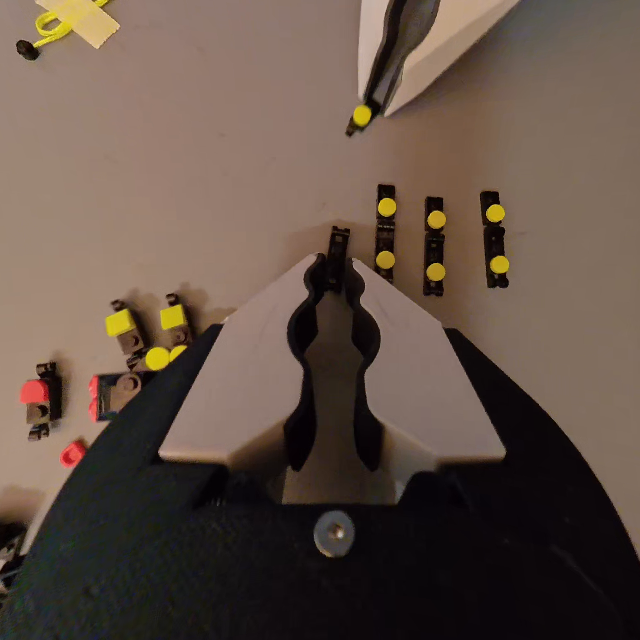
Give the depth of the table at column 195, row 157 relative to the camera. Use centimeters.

about 15.5 cm

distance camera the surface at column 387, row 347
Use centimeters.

about 8.9 cm

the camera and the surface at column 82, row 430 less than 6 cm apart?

no

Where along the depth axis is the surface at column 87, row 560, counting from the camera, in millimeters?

about 55 mm

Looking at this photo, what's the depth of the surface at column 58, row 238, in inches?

about 5.9 in

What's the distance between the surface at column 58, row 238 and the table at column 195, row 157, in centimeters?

about 6.5 cm

